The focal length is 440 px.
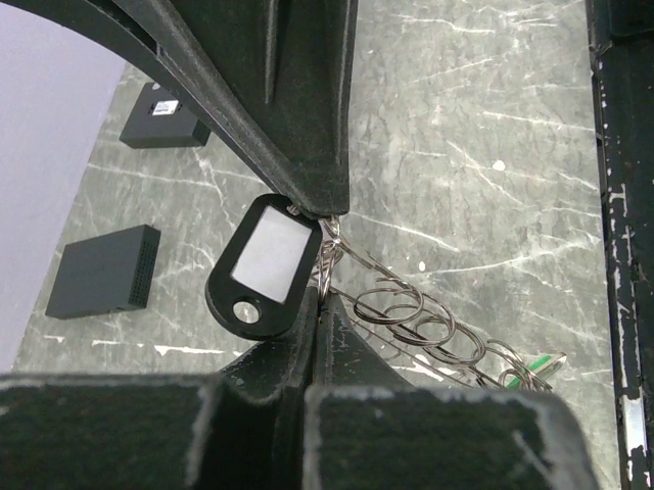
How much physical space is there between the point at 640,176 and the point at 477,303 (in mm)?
147

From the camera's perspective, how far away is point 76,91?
0.715 meters

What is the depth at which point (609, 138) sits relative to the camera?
12.89 inches

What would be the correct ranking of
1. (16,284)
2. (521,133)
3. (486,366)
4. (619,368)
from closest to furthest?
1. (619,368)
2. (486,366)
3. (521,133)
4. (16,284)

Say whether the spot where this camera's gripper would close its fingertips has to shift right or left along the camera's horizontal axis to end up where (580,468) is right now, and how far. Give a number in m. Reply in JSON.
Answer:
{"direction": "right", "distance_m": 0.019}

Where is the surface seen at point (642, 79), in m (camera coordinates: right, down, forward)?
(0.243, -0.128, 0.330)

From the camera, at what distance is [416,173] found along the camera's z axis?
15.88 inches

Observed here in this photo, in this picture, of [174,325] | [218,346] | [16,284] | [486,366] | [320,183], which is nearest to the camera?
[320,183]

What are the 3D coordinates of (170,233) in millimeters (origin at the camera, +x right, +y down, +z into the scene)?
(-192, -14, 547)

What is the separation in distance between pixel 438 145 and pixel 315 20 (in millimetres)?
296

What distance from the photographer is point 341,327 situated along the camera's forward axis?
10.7 centimetres

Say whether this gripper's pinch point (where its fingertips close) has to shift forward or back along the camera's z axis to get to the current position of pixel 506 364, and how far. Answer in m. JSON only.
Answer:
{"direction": "forward", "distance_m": 0.158}

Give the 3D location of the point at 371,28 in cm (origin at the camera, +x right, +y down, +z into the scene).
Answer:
(5.2, -25.0, 50.6)

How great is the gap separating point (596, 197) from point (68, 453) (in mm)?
364

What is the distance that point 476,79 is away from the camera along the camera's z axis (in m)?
0.409

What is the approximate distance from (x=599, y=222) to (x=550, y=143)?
0.257ft

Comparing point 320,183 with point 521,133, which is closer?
point 320,183

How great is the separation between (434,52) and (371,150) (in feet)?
0.399

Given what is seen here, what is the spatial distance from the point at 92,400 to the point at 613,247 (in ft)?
1.129

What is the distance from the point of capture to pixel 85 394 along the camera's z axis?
0.111ft

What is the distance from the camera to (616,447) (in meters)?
0.260

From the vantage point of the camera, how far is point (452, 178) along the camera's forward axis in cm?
38.3

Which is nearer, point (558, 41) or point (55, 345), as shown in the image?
point (558, 41)

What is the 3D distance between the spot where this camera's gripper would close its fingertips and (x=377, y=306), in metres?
0.231

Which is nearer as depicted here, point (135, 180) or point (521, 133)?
point (521, 133)

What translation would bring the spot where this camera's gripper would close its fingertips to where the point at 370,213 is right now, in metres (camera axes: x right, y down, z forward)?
(0.042, -0.047, 0.262)

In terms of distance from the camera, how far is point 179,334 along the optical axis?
476 mm
